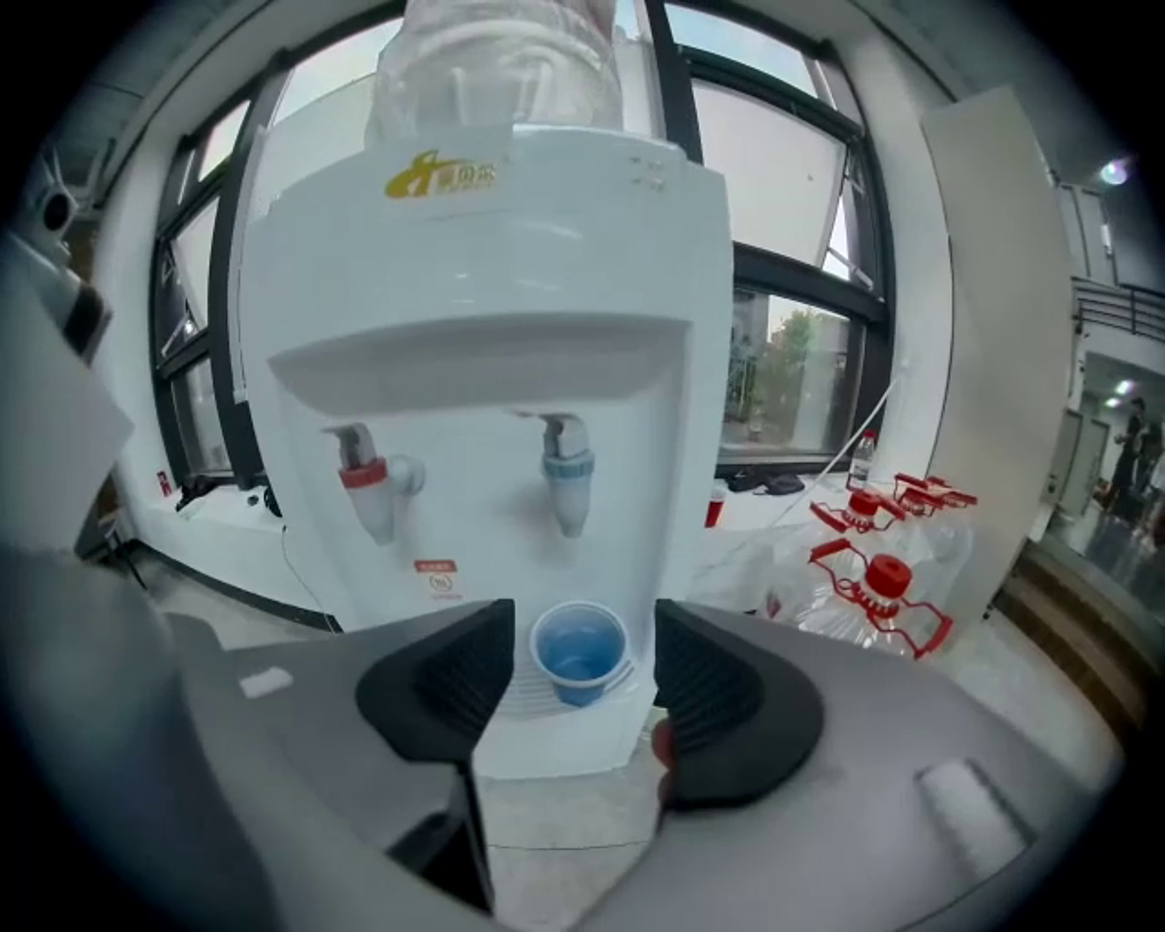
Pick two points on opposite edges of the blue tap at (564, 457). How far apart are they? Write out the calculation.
True size ~ 5.5 cm
Edge pixels: (550, 413), (585, 518)
Apparent size = sqrt((585 - 550)**2 + (518 - 413)**2) = 111 px
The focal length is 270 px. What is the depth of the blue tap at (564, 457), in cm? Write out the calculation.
Distance = focal length * true size / apparent size = 270 * 5.5 / 111 = 13.4 cm
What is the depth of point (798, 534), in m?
0.491
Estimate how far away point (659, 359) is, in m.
0.141
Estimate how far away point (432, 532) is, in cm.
17.6
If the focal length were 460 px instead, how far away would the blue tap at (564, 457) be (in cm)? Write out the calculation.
Distance = focal length * true size / apparent size = 460 * 5.5 / 111 = 22.8 cm
